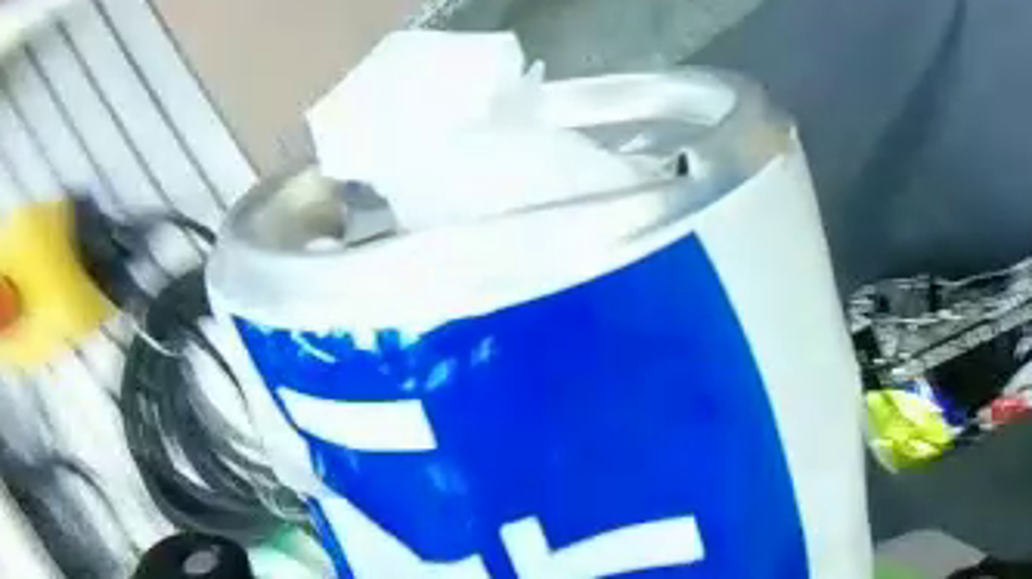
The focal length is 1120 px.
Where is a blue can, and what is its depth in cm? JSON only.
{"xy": [571, 413], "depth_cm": 8.3}
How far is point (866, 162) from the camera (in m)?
0.317
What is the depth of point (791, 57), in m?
0.319
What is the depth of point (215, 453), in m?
0.551
